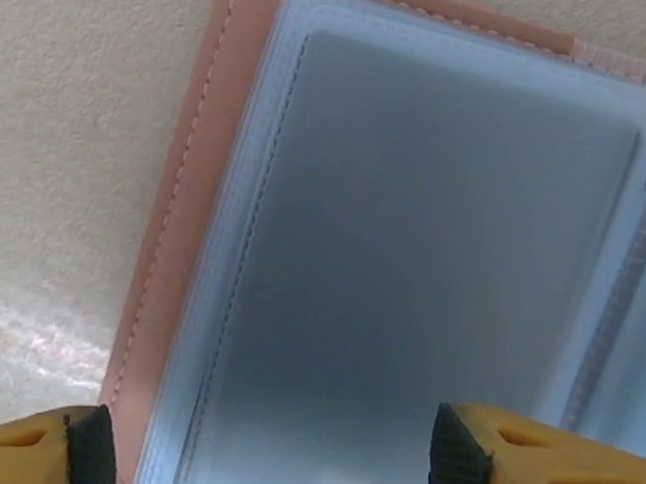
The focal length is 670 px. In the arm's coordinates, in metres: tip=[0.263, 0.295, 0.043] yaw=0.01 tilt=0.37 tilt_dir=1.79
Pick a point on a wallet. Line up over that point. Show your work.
Wallet: pixel (432, 199)
Spot straight below the gripper: (284, 375)
Offset right in the image ≈ 0.024 m
Offset up in the image ≈ 0.031 m
Image right, in the arm's axes = (cos(yaw), sin(yaw)) = (cos(0.01), sin(0.01)) = (1.000, 0.010)
Image up, in the arm's axes = (-sin(yaw), cos(yaw)) = (-0.010, 1.000)
Move = offset right × image right + offset up × image up = 0.024 × (1.000, 0.010) + 0.031 × (-0.010, 1.000) = (0.024, 0.031) m
Goal = tip + move = (0.263, 0.295) + (0.024, 0.031) = (0.287, 0.326) m
Distance to move = √(0.024² + 0.031²) = 0.039 m
Lined up before moving (within 0.02 m)? 0.039 ≥ 0.02, so no
